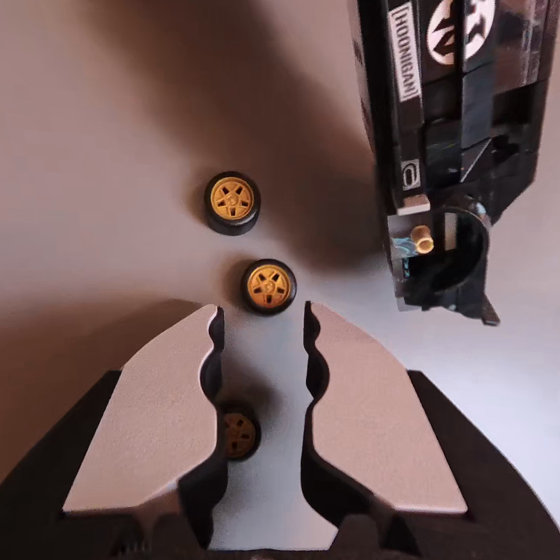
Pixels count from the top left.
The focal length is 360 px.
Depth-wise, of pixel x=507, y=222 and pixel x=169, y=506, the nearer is pixel x=169, y=506.
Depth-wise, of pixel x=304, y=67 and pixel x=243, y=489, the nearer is pixel x=243, y=489.
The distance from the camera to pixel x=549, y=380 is 6.8 inches.
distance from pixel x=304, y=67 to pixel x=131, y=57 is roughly 3.1 inches
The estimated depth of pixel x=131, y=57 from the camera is 6.9 inches.
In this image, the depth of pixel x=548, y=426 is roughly 6.7 inches.
